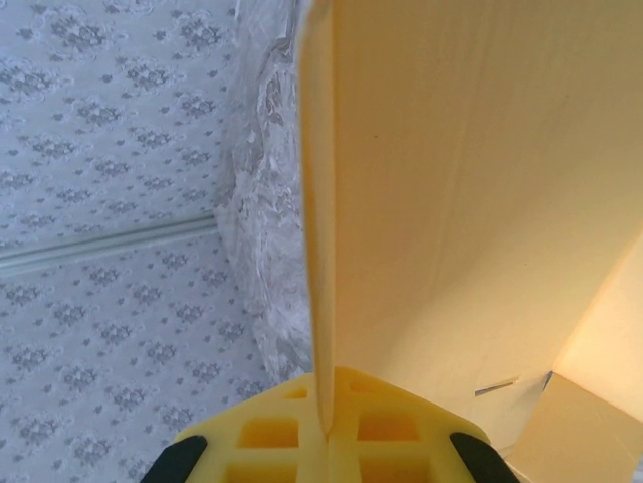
What distance separates the surface at (126,423) from the camera, in centimetres? Roughly is fine. Answer in a sentence.
The surface at (126,423) has a depth from the camera of 63 cm.
Which of the surface at (76,460) or the surface at (265,90) is the shorter distance from the camera? Answer in a sentence.
In this photo, of the surface at (76,460) and the surface at (265,90), the one closer to the camera is the surface at (265,90).
Which is farther from the spot the photo was taken from, the surface at (297,431) or the surface at (64,364)? Answer in a sentence.
Of the surface at (297,431) and the surface at (64,364), the one farther from the camera is the surface at (64,364).
